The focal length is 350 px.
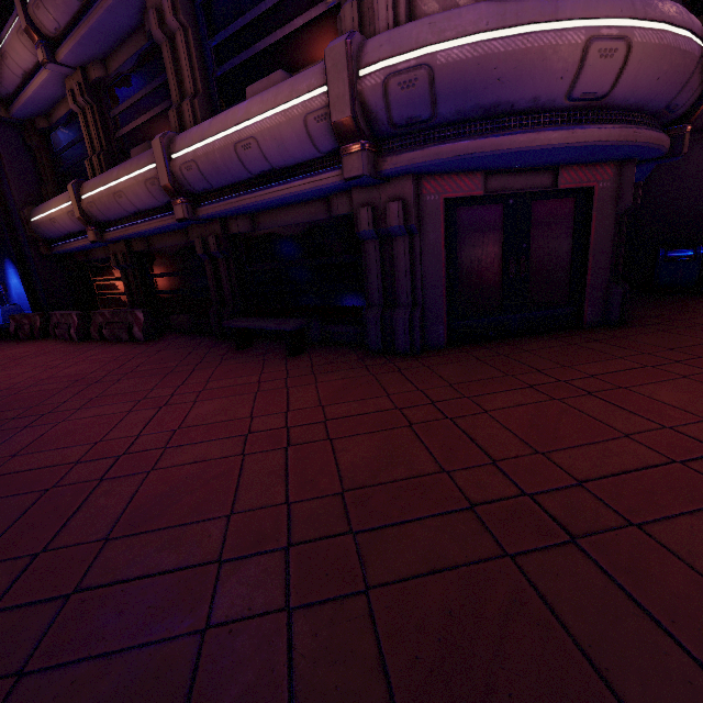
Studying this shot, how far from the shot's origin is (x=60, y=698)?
1630mm

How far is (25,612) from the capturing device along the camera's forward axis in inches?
81.7

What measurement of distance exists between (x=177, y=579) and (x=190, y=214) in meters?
7.75

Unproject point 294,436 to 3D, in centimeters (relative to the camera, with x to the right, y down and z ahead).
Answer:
(-61, 92, 381)

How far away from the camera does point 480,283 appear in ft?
21.1

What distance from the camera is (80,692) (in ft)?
5.39

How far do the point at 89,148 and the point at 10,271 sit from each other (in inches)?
420

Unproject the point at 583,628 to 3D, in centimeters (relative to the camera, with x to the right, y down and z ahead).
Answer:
(112, 134, 170)

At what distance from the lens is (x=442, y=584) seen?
6.53 feet

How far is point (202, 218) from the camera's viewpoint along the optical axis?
26.6 ft

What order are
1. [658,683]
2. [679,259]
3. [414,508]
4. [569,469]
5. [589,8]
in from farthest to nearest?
1. [679,259]
2. [589,8]
3. [569,469]
4. [414,508]
5. [658,683]

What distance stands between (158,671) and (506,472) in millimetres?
2565

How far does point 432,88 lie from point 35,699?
6.23 metres

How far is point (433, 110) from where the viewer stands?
15.3 ft

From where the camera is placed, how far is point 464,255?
6.25m

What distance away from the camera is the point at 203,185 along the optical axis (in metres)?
7.44

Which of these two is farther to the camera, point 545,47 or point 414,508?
point 545,47

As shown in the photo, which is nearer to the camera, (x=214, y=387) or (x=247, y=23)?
(x=214, y=387)

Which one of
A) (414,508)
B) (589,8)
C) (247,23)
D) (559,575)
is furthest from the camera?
(247,23)

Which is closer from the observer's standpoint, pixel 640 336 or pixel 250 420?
pixel 250 420

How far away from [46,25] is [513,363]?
14.0 meters

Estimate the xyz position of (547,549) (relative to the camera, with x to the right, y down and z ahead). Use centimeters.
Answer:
(120, 121, 215)

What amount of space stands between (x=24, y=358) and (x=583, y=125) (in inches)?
512
